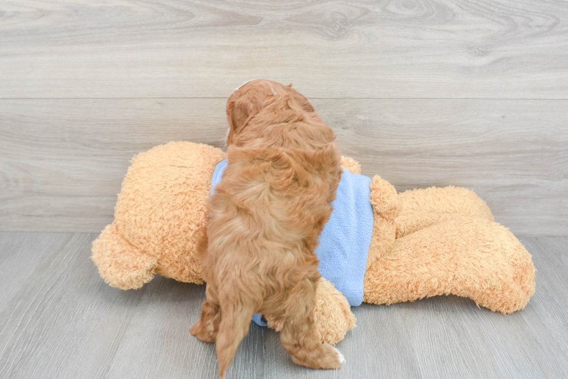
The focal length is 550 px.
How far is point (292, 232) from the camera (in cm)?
46.4
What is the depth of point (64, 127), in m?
0.680
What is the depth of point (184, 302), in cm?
60.0
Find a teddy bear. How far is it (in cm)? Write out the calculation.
Location: (394, 242)
Endpoints: (116, 214), (533, 267)
Size in pixels = √((533 − 116)² + (267 − 214)²) = 420 px
True size ≈ 44.0 cm
Depth = focal length × true size / size in pixels = 550 × 44.0 / 420 = 57.6 cm
